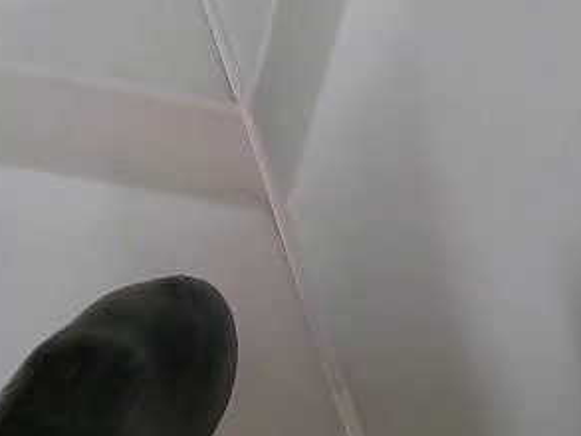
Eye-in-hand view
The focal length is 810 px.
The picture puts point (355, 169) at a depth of 142 millimetres.
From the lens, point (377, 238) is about 134 millimetres away.
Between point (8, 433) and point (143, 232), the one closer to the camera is point (8, 433).
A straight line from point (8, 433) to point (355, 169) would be 87 millimetres long.
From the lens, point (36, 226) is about 149 millimetres away.
